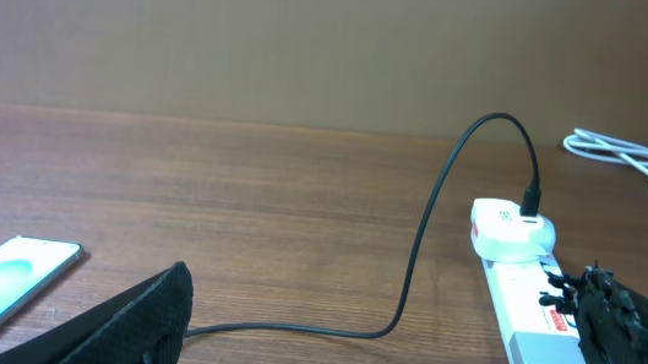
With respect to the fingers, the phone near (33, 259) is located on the left.
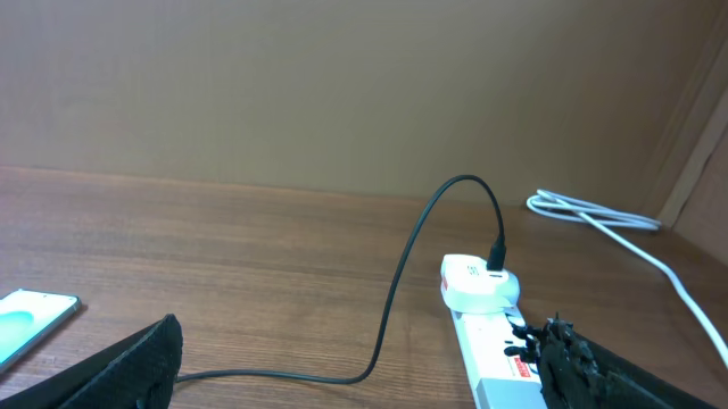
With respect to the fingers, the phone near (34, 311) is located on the left.
